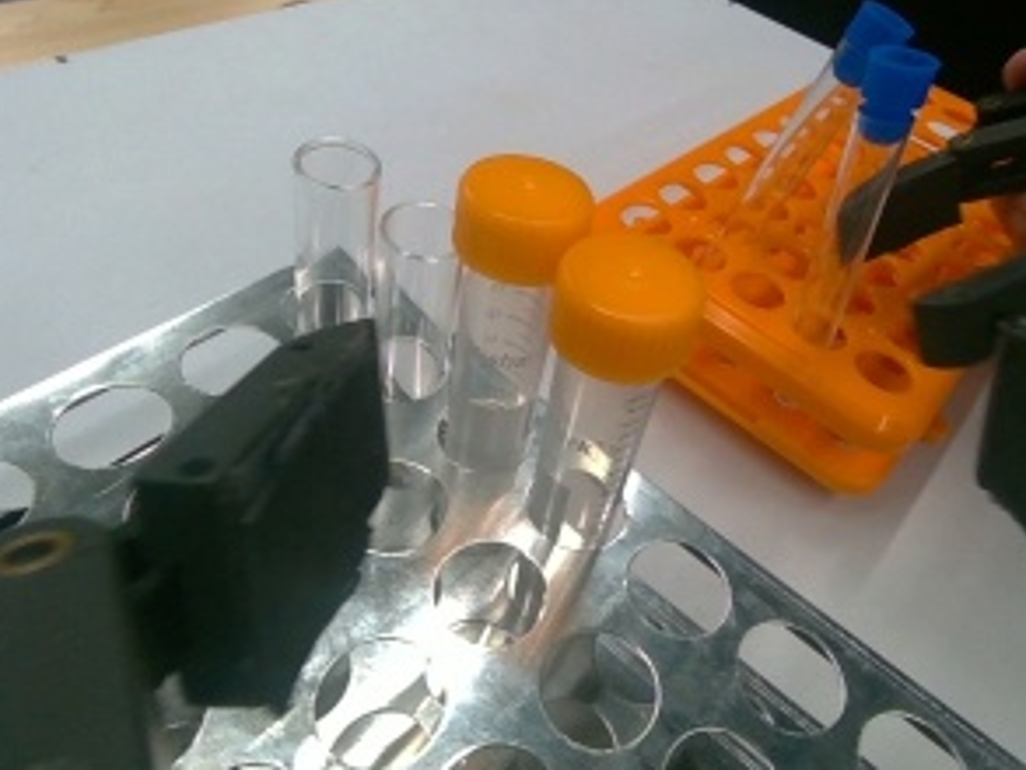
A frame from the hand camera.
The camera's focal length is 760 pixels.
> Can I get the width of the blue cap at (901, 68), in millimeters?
15 millimeters
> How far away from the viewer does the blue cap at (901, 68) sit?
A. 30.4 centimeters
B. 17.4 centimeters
B.
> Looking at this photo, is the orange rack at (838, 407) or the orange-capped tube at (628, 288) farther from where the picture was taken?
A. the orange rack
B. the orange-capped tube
A.
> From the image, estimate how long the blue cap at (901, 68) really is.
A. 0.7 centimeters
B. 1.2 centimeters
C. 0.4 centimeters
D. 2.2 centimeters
D.
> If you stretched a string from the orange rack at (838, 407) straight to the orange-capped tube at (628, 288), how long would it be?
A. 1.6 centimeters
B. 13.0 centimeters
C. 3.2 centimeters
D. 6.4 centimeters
B.
